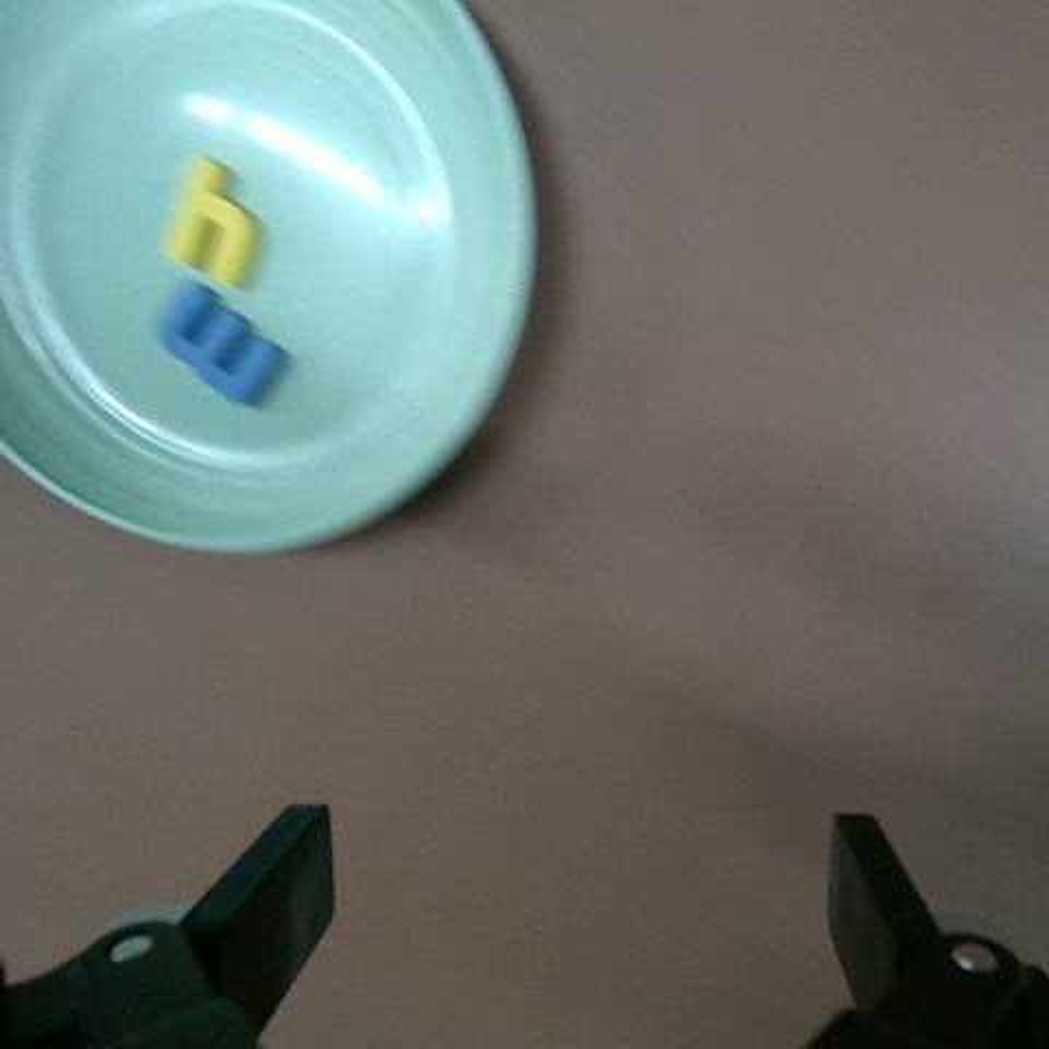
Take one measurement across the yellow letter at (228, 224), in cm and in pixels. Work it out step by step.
Physical size ≈ 2.4 cm
Endpoints: (179, 208), (256, 233)
Apparent size = √((256 - 179)² + (233 - 208)²) = 81 px
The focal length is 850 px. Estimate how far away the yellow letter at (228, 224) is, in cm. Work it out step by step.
Distance from the camera = focal length × physical size / apparent size = 850 × 2.4 / 81 = 25.2 cm
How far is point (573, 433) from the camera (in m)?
0.28
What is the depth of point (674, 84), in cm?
25.6
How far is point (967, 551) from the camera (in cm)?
28.4
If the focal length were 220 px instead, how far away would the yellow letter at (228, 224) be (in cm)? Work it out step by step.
Distance from the camera = focal length × physical size / apparent size = 220 × 2.4 / 81 = 6.5 cm
